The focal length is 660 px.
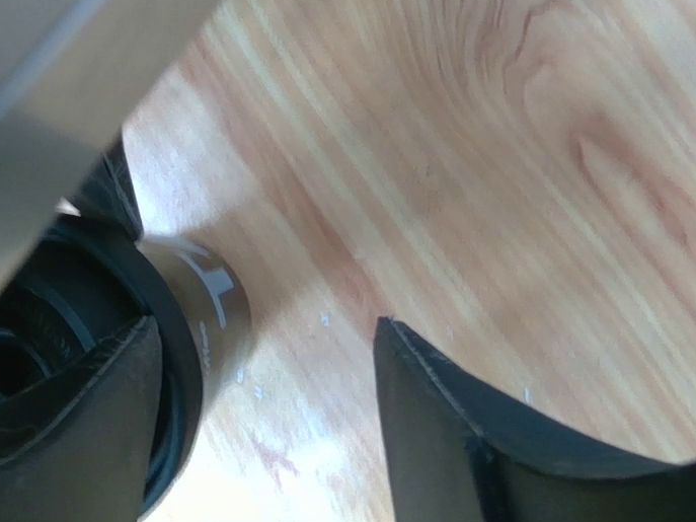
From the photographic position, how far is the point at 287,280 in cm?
24.5

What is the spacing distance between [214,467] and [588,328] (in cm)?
14.9

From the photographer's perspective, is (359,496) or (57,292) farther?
(359,496)

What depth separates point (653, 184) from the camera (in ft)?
0.73

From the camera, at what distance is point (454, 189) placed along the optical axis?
232 mm

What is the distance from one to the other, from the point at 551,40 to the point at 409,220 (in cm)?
7.5

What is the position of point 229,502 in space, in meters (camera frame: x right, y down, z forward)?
(-0.048, 0.097, 0.258)

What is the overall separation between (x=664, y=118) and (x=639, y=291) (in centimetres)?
5.6

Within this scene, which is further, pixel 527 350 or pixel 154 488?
pixel 527 350

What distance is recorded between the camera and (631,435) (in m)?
0.23

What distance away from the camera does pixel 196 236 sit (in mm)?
249

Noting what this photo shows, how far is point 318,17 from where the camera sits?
9.18 inches

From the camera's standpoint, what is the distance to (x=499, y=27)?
0.738 ft

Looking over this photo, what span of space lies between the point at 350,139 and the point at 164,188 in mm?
74

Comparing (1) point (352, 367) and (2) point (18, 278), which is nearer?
(2) point (18, 278)

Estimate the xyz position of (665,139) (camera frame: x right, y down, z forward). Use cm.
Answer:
(10.0, -3.9, 22.1)

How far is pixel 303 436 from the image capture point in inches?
9.84
